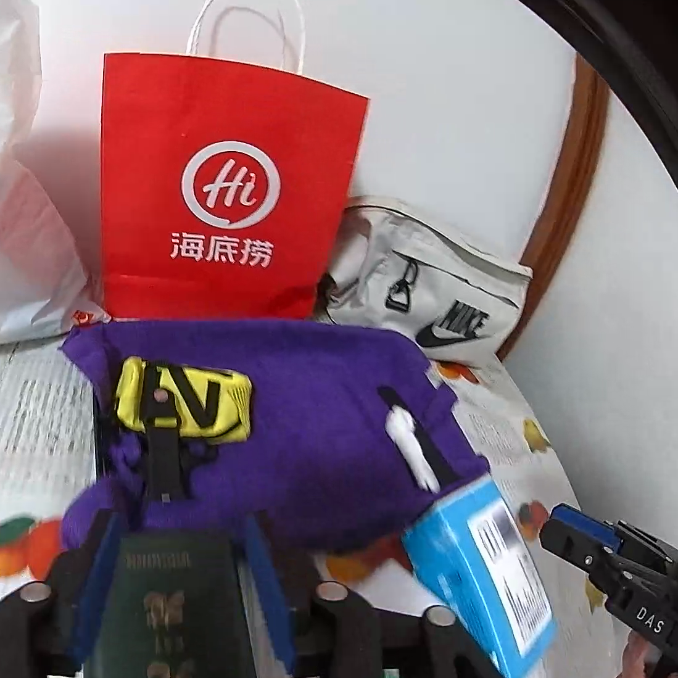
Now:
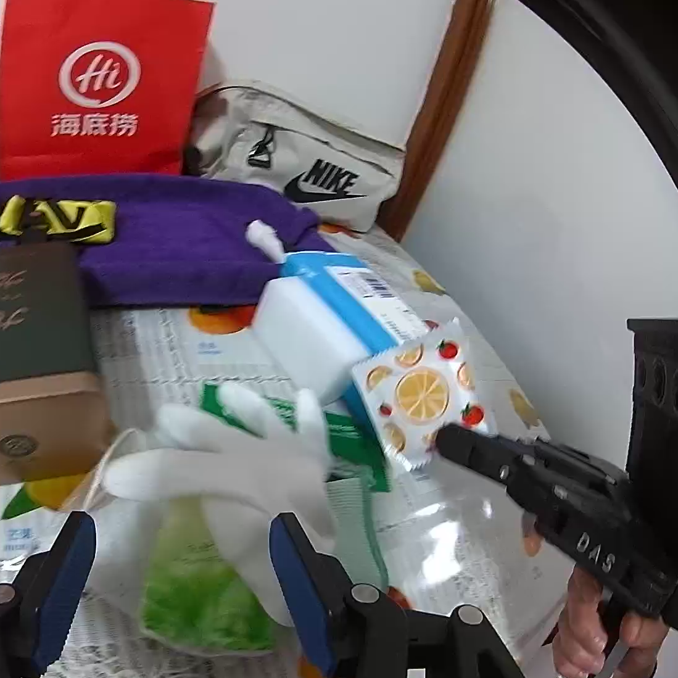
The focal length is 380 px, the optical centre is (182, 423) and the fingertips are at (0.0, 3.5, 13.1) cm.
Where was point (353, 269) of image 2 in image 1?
[490, 512]
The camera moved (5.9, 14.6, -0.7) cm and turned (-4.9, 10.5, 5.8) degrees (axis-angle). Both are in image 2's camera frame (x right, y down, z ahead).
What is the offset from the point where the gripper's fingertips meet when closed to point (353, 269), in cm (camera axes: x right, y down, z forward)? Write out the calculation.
In image 1: (490, 512)
Lens distortion: too large to triangulate
Depth ≈ 25.9 cm
Right of the camera ≈ 13.5 cm
Down from the camera ≈ -12.1 cm
From the fingertips = (right, down, depth) - fingertips = (13.5, -12.1, 25.9) - (0.0, 3.5, 13.1) = (13.5, -15.6, 12.8) cm
Between the fingers? no
